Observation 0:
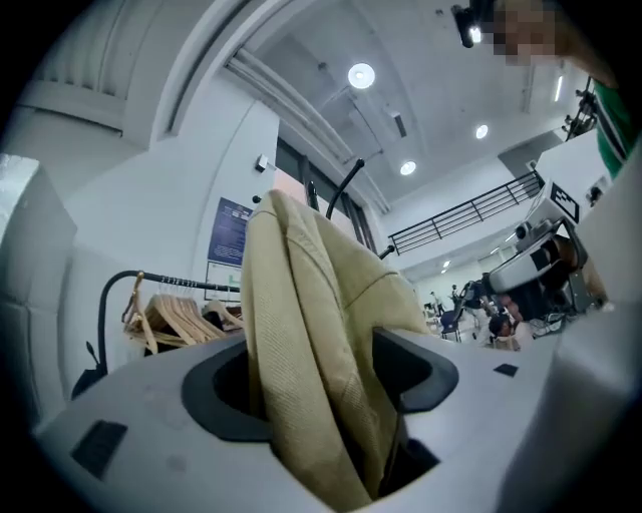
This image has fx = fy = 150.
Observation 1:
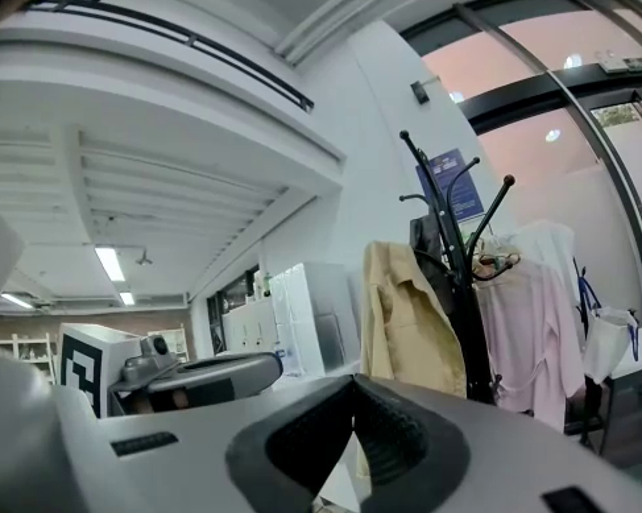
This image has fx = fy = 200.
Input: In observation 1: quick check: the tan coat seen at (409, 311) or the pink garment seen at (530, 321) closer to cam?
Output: the tan coat
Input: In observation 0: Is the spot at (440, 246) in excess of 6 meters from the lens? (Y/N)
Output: N
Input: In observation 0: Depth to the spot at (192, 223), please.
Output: roughly 0.68 meters
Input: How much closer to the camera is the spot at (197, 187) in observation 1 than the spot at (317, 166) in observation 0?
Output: 1.54 meters
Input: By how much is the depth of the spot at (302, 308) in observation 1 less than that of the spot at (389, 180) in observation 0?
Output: 3.52 meters
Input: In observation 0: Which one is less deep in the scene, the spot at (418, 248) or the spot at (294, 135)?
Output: the spot at (294, 135)
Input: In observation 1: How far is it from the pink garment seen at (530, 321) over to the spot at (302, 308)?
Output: roughly 1.15 meters
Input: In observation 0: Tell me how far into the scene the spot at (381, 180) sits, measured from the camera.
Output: roughly 4.67 meters
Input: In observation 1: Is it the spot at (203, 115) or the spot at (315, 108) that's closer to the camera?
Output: the spot at (203, 115)
